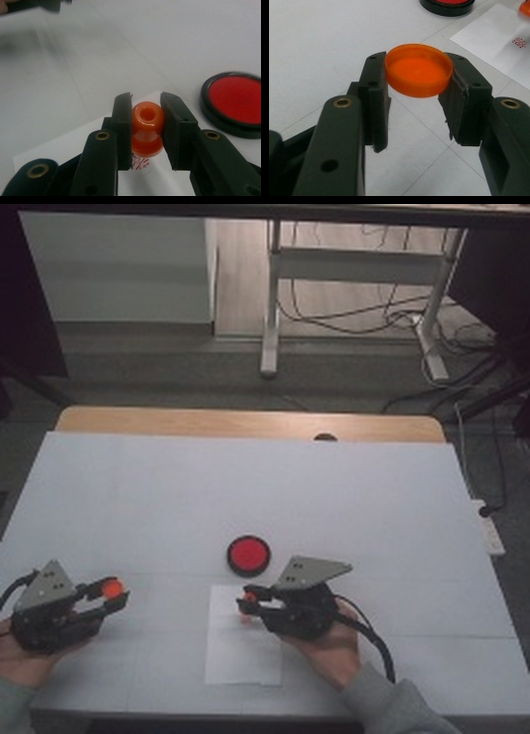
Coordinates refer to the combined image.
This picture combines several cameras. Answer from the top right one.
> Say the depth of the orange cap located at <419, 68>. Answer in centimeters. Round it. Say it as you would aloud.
Ten centimetres
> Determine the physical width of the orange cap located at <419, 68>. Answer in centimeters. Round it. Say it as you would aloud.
Three centimetres
